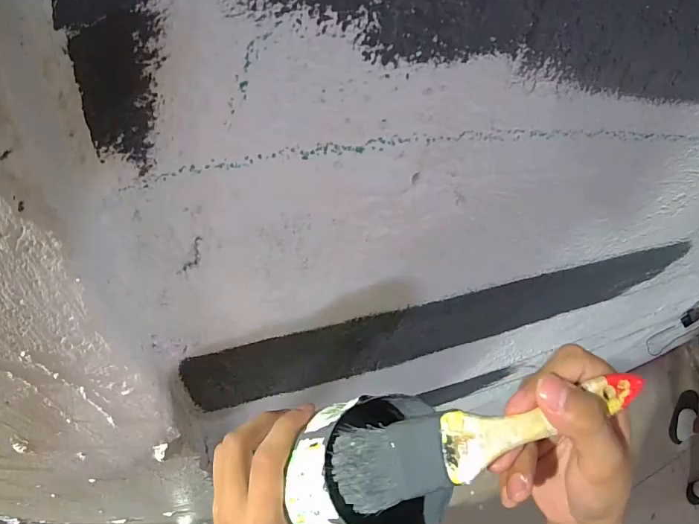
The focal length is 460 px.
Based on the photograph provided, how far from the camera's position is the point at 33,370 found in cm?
17.5

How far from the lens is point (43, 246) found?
0.409 ft

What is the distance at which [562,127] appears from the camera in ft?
0.77

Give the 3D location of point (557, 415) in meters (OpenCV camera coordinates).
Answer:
(0.101, 0.070, 0.193)

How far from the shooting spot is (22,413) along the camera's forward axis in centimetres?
20.1

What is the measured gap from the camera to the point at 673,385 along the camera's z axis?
1.92 meters

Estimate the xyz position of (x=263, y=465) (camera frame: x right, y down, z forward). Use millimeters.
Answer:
(-46, 110, 227)

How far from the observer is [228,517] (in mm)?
235

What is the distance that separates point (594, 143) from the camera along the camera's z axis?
0.828 feet

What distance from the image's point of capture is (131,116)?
150mm

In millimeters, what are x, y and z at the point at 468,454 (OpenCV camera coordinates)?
(58, 91, 200)

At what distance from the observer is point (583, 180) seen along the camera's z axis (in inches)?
11.11
